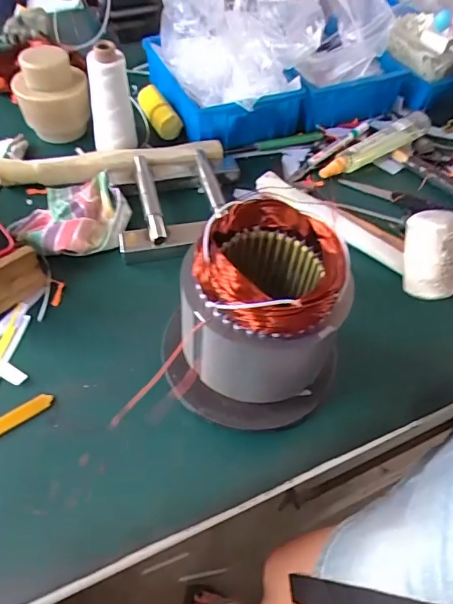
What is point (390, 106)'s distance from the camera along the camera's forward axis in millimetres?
892

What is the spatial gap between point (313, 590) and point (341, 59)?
81.3cm

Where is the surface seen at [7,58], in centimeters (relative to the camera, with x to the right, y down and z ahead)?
(-37.1, -41.3, 79.7)

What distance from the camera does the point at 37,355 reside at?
0.535m

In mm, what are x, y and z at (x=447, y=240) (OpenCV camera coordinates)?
(185, -52, 393)

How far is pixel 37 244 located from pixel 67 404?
22.3 centimetres

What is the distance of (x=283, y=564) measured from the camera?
63.4 centimetres

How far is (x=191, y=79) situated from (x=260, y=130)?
0.445ft

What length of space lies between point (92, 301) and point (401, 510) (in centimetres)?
42.5

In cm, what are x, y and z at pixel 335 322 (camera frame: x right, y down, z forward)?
(9.4, 1.7, 40.6)

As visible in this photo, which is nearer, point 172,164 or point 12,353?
point 12,353

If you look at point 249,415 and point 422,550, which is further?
point 249,415

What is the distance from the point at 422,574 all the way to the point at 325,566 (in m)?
0.135

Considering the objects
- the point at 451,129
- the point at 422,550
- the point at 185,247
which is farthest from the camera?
the point at 451,129

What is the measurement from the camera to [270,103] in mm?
729

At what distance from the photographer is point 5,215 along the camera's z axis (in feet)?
2.255

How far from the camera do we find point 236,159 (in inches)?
30.27

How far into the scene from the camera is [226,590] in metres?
1.021

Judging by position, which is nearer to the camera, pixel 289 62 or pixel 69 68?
pixel 69 68

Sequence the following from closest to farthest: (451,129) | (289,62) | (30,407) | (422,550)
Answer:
(422,550)
(30,407)
(289,62)
(451,129)

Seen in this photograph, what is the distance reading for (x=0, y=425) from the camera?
0.475 m

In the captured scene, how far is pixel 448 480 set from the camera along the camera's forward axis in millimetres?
448

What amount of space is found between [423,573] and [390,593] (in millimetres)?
43
